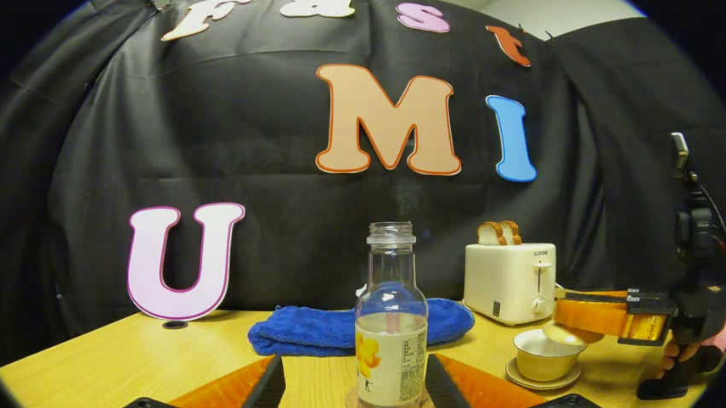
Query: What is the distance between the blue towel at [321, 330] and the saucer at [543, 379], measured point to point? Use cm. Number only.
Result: 29.6
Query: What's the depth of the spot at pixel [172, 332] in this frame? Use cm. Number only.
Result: 33.1
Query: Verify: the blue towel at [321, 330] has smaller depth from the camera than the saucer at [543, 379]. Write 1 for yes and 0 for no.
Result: 0
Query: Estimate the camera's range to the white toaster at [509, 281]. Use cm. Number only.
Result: 38.9
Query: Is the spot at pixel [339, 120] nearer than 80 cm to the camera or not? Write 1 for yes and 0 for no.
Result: 1
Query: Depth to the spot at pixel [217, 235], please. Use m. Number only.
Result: 0.508
